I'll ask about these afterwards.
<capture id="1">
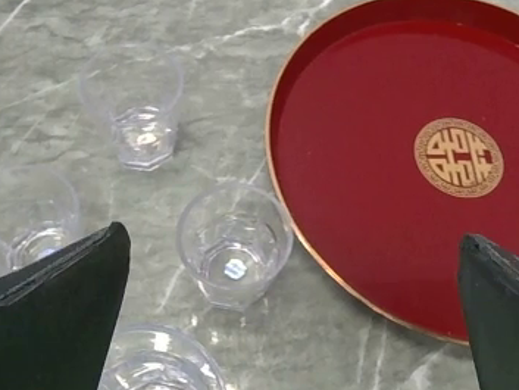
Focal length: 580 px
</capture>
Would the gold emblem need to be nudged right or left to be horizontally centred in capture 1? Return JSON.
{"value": "left"}
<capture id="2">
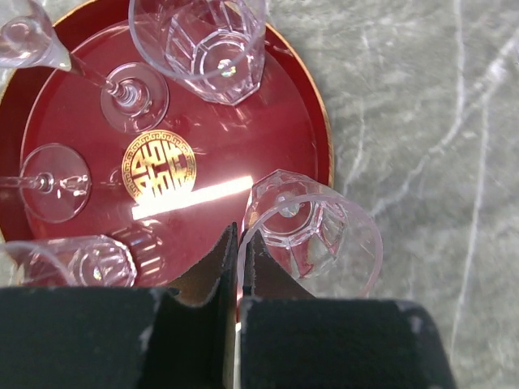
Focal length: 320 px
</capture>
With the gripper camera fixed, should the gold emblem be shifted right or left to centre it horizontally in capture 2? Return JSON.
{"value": "right"}
